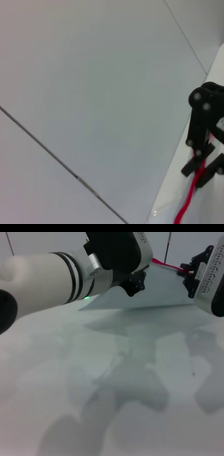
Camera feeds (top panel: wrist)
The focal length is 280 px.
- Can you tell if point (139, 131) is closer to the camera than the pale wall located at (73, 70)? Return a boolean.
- False
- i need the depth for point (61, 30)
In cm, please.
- 38.3 centimetres
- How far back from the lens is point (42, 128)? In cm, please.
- 35.2 centimetres
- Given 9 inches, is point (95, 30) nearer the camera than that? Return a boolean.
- False
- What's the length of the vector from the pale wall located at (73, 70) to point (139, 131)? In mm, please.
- 161 millimetres
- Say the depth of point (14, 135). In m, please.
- 0.327 metres
